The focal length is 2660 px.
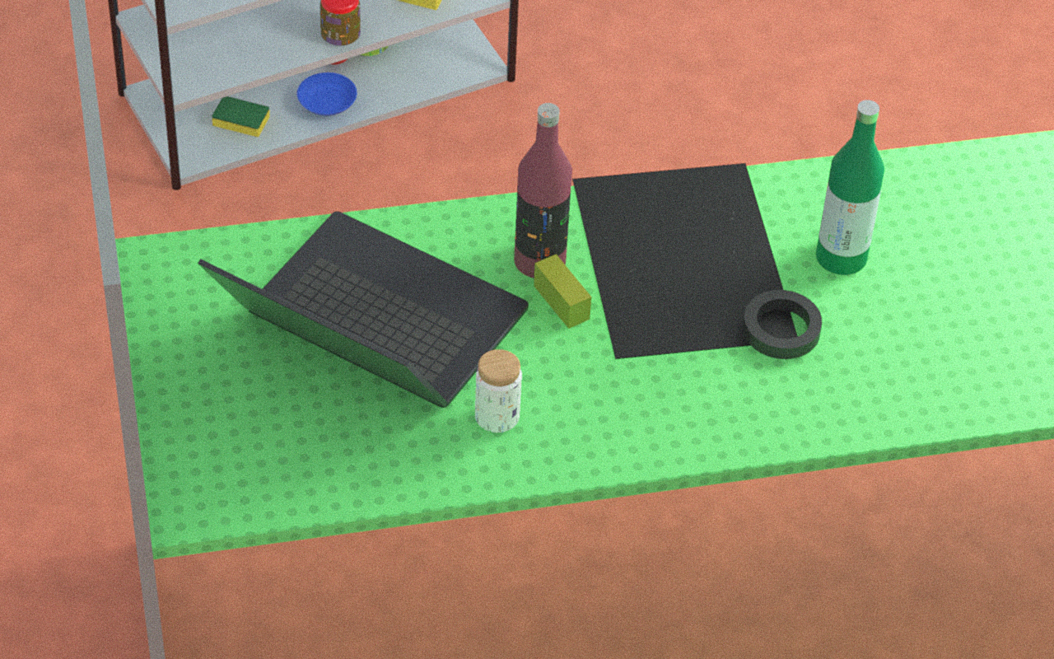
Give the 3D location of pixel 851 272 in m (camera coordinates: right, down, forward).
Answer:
(0.471, -0.083, 3.870)

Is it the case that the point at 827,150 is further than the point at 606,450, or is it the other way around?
the point at 827,150

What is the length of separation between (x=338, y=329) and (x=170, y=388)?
311 millimetres

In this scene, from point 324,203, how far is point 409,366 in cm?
152.7

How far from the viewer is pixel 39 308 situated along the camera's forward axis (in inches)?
187.98

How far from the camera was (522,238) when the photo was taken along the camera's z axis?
12.469 ft

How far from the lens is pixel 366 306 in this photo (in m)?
3.783

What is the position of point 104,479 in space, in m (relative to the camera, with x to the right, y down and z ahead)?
(-0.718, 0.255, 4.525)

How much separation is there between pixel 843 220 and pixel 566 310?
0.416 m

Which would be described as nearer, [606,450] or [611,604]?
[606,450]

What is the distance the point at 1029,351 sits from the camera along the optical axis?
149.15 inches

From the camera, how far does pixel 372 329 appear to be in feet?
12.325

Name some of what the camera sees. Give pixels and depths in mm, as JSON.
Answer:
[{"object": "jar", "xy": [498, 390], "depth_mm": 3583}, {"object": "block", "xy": [562, 291], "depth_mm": 3768}]

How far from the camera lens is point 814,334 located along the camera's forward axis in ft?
12.339

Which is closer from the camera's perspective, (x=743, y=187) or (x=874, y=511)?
(x=743, y=187)

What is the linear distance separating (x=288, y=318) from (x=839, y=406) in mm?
774

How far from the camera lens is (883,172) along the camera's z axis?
374.8 cm

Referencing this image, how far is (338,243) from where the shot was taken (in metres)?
3.863
